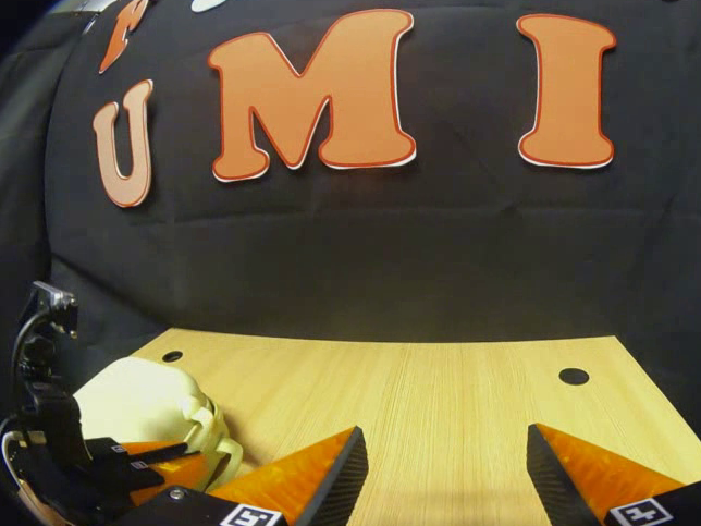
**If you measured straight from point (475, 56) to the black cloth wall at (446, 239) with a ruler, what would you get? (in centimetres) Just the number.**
33.1

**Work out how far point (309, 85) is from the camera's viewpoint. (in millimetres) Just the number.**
475

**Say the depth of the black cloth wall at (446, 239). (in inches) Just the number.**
20.8

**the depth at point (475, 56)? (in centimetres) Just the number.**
40.2

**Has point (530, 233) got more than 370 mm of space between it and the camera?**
yes

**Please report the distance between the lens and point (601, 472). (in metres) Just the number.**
0.073

